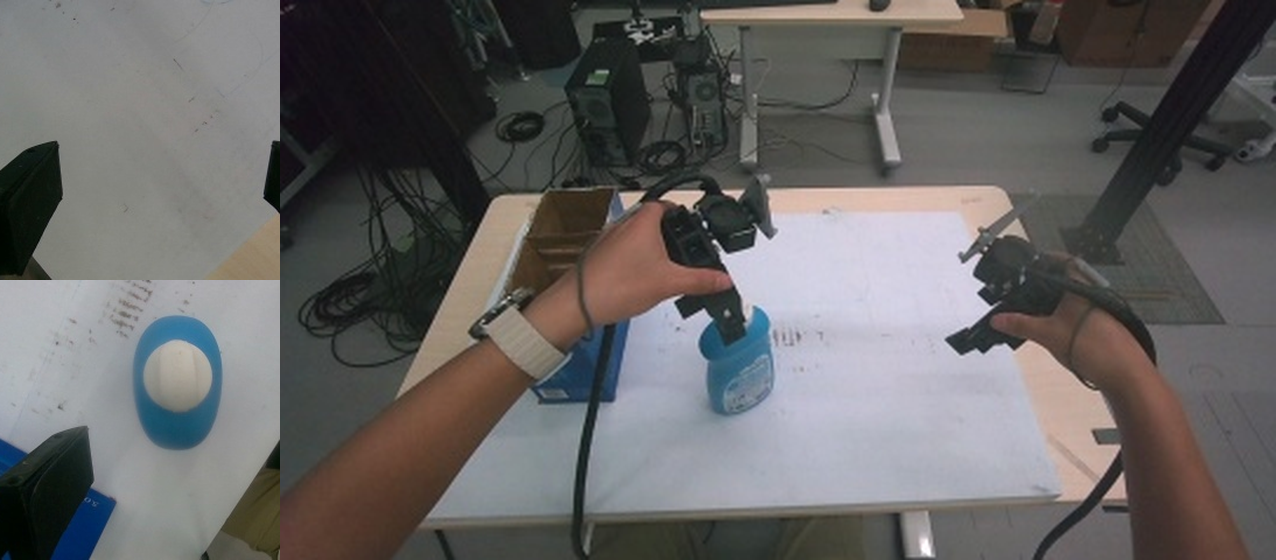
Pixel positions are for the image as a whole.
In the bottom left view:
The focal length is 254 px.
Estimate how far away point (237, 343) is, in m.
0.299
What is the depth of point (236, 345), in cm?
30.0
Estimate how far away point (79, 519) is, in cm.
26.9
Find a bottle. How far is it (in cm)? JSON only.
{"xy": [177, 382], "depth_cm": 11.2}
